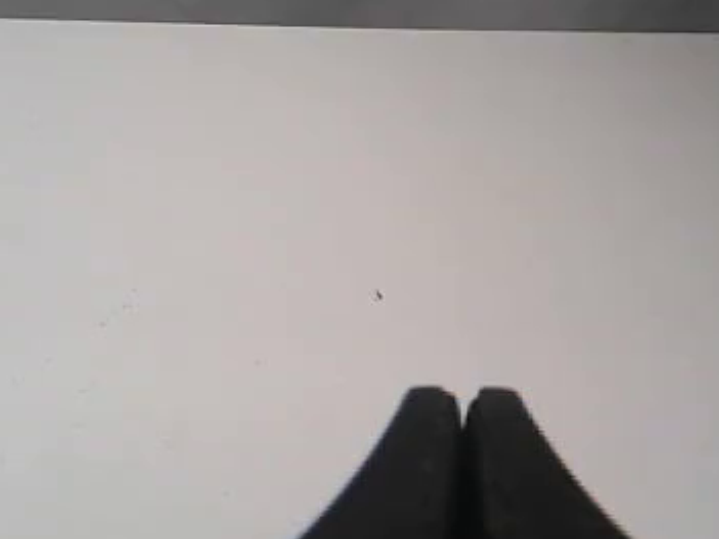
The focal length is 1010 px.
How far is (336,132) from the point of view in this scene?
0.555 m

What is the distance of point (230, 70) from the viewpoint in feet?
2.017

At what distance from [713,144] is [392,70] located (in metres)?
0.197

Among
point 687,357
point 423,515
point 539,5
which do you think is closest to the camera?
point 423,515

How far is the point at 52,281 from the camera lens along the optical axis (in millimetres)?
452

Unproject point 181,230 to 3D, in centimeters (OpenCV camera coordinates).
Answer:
(-8.3, -1.8, 48.2)

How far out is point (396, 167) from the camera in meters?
0.526

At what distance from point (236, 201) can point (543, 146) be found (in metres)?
0.170

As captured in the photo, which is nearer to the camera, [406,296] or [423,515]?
[423,515]

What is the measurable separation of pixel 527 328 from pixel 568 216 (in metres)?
0.089

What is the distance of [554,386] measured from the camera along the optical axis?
39.7 centimetres

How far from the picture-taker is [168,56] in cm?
62.9

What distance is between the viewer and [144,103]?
0.582 m

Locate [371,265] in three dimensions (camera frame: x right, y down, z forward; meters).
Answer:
(0.006, -0.002, 0.460)

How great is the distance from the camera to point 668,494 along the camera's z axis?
1.159ft

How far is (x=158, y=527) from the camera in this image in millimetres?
347

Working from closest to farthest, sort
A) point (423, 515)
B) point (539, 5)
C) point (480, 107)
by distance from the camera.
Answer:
point (423, 515) < point (480, 107) < point (539, 5)

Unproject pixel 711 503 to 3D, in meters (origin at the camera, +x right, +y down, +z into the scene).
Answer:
(0.123, 0.082, 0.349)

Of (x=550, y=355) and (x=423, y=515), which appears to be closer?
(x=423, y=515)

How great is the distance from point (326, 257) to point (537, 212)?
0.109 m

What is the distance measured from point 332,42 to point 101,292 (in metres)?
0.270

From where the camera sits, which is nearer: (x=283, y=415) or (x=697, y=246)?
(x=283, y=415)

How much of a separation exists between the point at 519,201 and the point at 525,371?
0.123 meters
